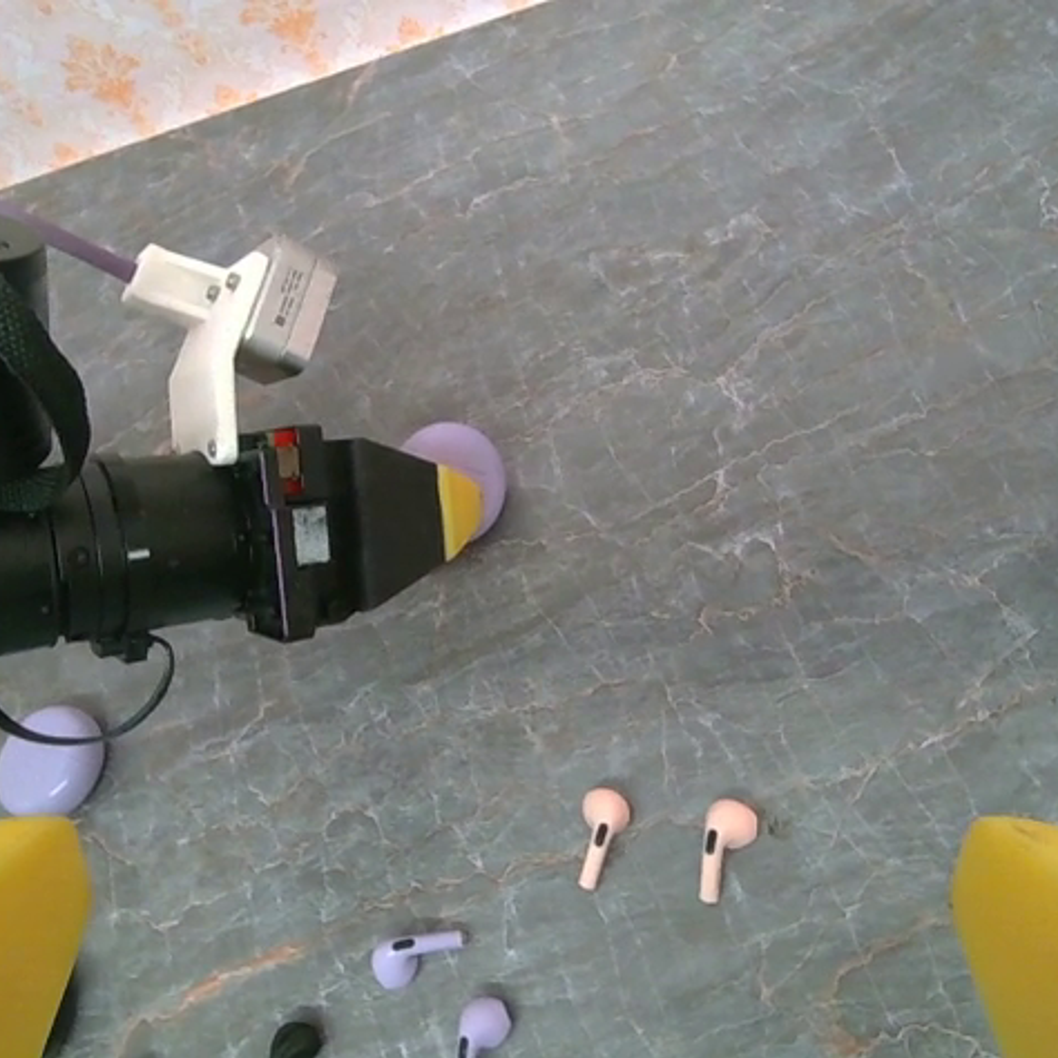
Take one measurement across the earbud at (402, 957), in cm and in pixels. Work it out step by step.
Actual size ~ 2.6 cm
Edges: (375, 977), (438, 933)
Size in pixels = sqrt((438 - 375)**2 + (977 - 933)**2) = 77 px
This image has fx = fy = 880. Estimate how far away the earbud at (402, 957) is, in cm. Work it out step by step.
Distance from the camera = focal length * actual size / size in pixels = 880 * 2.6 / 77 = 29.7 cm
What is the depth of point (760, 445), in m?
0.342
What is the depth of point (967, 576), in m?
0.295
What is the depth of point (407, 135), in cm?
50.5
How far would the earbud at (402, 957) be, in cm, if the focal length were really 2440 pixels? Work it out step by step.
Distance from the camera = focal length * actual size / size in pixels = 2440 * 2.6 / 77 = 82.4 cm
